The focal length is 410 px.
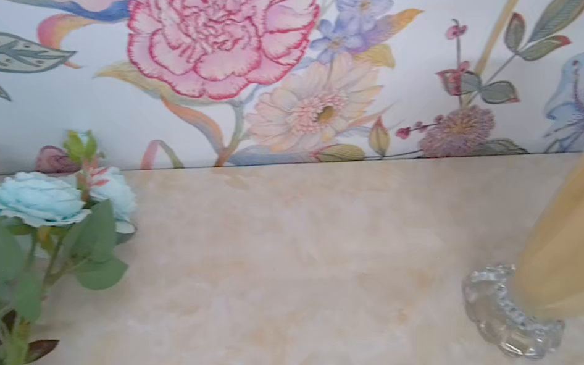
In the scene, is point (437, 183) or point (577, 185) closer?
point (577, 185)

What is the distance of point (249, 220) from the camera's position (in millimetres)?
421

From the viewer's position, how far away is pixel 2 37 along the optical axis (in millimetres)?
318

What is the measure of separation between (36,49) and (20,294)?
0.182m

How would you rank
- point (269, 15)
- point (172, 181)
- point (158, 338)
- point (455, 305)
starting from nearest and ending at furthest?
1. point (158, 338)
2. point (269, 15)
3. point (455, 305)
4. point (172, 181)

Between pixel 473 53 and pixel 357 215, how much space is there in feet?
0.605

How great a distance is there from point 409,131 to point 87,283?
370 millimetres

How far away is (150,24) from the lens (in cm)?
33.7

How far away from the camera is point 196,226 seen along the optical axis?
0.406 m

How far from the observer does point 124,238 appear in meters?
0.373

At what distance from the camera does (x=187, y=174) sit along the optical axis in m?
0.444

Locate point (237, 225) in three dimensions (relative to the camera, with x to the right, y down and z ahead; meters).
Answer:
(-0.056, 0.042, 0.416)

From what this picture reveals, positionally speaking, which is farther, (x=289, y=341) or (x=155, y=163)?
(x=155, y=163)

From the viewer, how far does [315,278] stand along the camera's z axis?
0.394 m

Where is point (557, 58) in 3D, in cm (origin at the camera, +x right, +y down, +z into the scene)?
(27.3, -11.7, 46.8)

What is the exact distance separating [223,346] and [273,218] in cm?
13.6

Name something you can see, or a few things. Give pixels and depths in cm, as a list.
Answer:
- tabletop (284, 321): 36.1 cm

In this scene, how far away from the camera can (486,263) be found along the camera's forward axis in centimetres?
44.1
